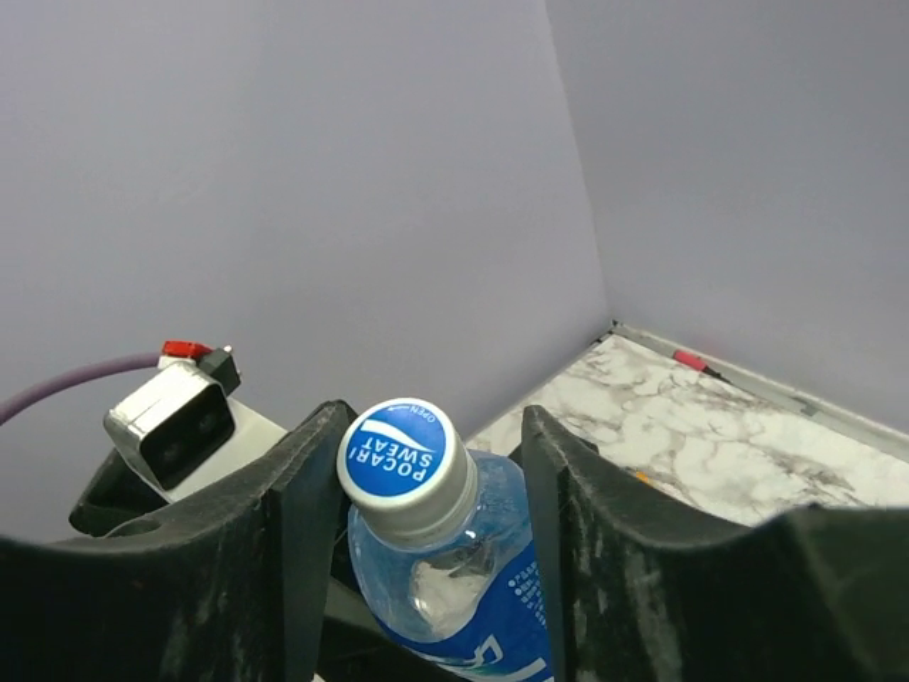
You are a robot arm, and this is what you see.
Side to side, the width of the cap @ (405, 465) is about 3 centimeters.
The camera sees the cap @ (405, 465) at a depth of 12 centimeters.
